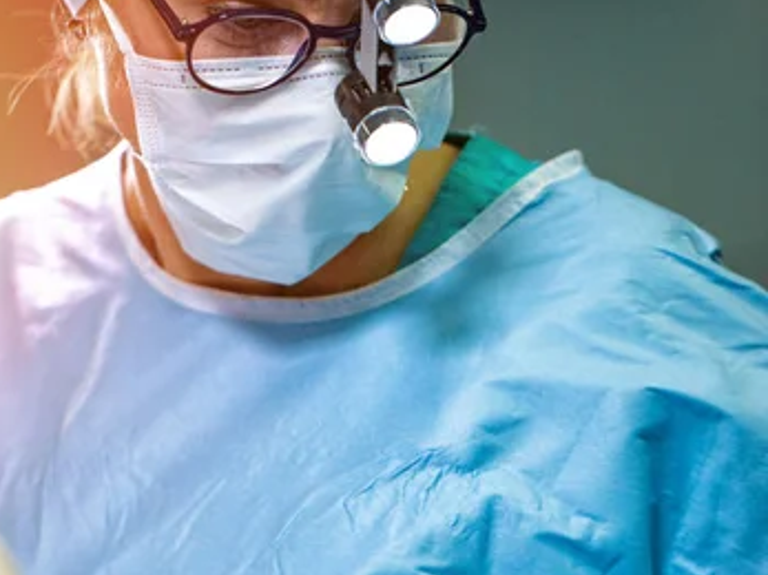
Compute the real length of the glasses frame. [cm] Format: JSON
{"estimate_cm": 13.7}

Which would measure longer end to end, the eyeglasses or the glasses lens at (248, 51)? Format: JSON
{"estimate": "eyeglasses"}

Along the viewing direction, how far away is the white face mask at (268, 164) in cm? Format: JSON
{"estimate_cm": 90.3}

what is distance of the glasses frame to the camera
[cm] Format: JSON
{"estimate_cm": 88.1}

